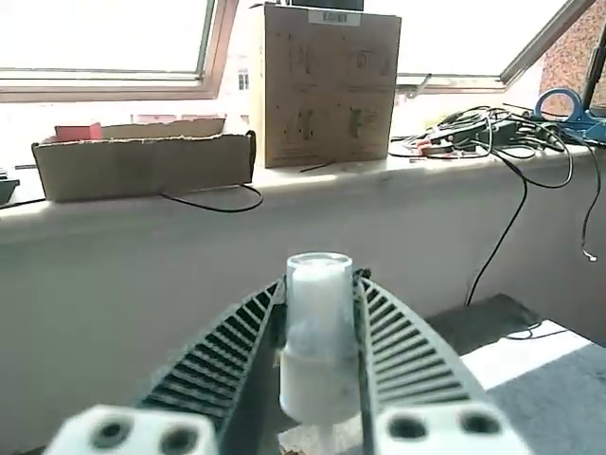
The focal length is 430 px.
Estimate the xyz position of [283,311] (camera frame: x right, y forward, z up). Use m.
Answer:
(-0.006, 0.127, -0.025)

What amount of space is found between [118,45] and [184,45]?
0.368 feet

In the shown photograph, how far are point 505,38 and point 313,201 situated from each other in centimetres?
89.4

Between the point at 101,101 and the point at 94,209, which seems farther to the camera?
the point at 101,101

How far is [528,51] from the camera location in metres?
1.11

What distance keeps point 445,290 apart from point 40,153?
59.0 cm

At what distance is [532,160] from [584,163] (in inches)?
7.65

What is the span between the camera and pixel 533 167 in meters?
0.65

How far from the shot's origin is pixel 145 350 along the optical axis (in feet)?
1.56

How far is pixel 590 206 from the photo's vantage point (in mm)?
817

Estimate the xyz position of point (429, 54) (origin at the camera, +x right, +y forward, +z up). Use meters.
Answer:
(0.301, 1.014, 0.407)

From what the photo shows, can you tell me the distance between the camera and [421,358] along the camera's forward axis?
9.6cm

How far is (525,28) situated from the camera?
1.08m

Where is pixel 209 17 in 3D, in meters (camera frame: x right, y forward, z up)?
(-0.163, 0.756, 0.369)

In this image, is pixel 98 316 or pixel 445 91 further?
pixel 445 91

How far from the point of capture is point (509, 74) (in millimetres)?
1138

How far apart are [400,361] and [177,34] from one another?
0.80 metres

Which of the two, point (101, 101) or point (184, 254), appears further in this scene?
point (101, 101)

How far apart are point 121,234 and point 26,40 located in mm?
457

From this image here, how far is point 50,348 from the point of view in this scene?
426mm

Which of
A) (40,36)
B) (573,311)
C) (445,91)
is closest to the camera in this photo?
(40,36)

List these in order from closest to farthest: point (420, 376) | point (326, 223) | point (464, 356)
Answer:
point (420, 376)
point (326, 223)
point (464, 356)

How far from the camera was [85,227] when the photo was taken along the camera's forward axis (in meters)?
0.38
